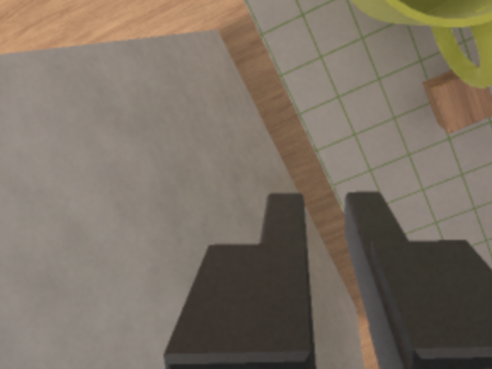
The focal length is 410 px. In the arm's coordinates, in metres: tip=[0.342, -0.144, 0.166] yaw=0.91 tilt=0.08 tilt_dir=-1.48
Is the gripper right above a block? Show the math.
Block: at (457, 101)
Spot straight below the gripper: (320, 118)
Error right in the picture ~ 0.083 m
Error up in the picture ~ 0.016 m
Picture right, in the arm's axes = (cos(yaw), sin(yaw)) = (cos(0.91), sin(0.91)) = (0.614, 0.790)
Picture up, in the arm's axes = (-sin(yaw), cos(yaw)) = (-0.790, 0.614)
Move = error right * picture right + error up * picture up = 0.083 * (0.614, 0.790) + 0.016 * (-0.790, 0.614) = (0.038, 0.075) m
New position = tip + move = (0.342, -0.144) + (0.038, 0.075) = (0.380, -0.069) m
Length of the move = sqrt(0.038**2 + 0.075**2) = 0.084 m
Lined up (within 0.02 m)? 0.084 >= 0.02, so no
